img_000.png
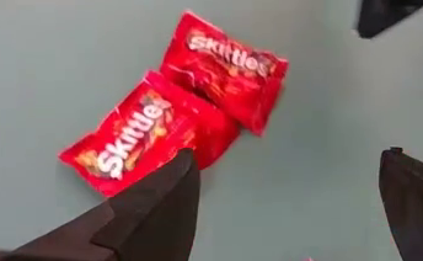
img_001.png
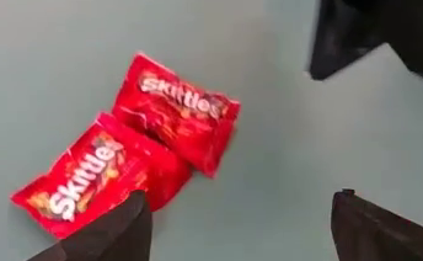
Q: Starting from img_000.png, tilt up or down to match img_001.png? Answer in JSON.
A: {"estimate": "up"}
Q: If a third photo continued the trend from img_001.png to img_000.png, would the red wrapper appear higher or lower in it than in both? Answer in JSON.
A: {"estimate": "higher"}
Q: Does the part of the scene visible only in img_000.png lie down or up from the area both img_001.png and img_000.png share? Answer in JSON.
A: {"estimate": "down"}
